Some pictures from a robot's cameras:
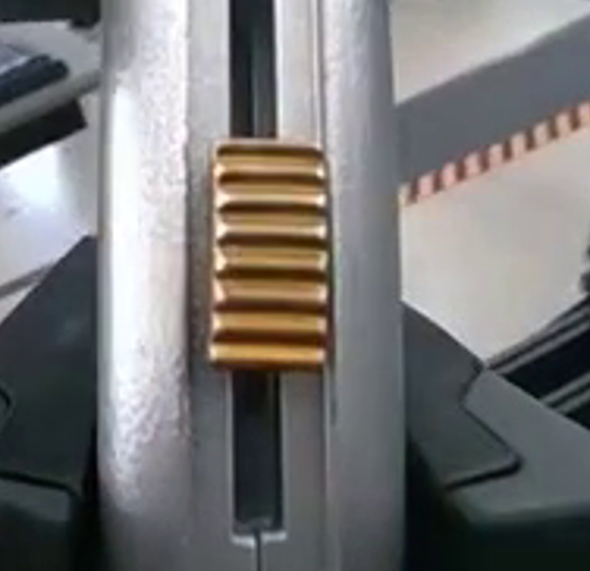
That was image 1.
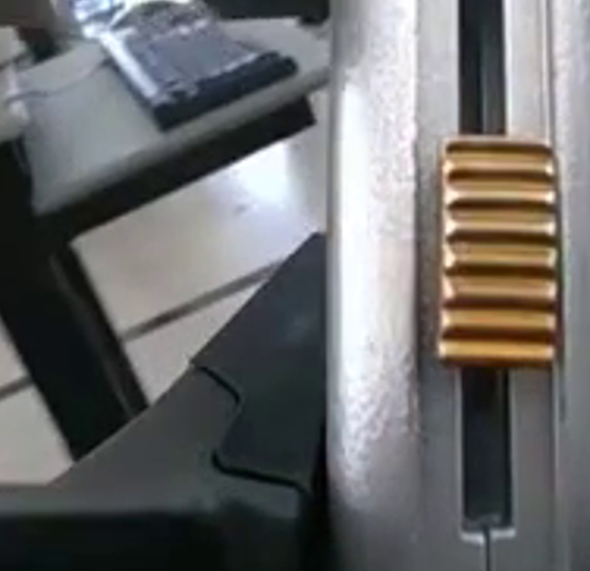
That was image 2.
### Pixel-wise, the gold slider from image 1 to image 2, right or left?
Right.

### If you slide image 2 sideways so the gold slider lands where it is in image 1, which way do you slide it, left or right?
Left.

